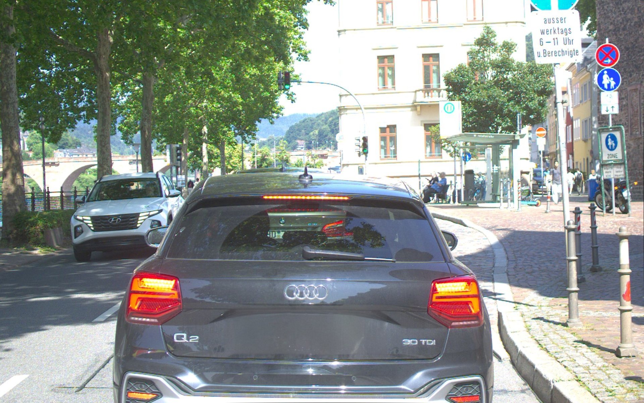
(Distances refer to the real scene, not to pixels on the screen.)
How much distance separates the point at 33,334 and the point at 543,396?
547cm

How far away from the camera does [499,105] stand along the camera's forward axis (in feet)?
140

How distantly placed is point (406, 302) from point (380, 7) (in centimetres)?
6506

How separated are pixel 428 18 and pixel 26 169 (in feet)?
146

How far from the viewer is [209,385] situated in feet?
16.0

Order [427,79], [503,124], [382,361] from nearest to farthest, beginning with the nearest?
[382,361] < [503,124] < [427,79]

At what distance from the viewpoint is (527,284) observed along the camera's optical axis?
1415cm

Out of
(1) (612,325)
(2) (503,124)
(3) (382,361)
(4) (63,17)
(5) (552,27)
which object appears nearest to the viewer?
(3) (382,361)

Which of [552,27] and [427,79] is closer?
[552,27]

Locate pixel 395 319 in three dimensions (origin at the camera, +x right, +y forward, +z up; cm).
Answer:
(33, 494, -52)

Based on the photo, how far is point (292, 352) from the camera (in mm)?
5008

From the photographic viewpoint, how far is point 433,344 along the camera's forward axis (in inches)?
193

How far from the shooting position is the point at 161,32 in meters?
35.2

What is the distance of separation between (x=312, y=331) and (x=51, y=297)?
10684 millimetres

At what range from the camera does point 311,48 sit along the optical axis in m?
48.9

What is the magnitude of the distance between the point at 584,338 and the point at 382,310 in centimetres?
471

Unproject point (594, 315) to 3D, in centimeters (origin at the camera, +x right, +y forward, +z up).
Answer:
(250, 1044, -107)

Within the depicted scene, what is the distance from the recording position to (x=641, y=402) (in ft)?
22.1

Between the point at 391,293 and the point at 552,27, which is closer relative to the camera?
the point at 391,293

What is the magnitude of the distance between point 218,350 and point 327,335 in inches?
20.2

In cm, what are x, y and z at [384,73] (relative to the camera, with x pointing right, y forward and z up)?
(387, 6897, 739)

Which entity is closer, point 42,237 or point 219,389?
point 219,389

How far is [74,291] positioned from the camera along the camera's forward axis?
51.2 feet
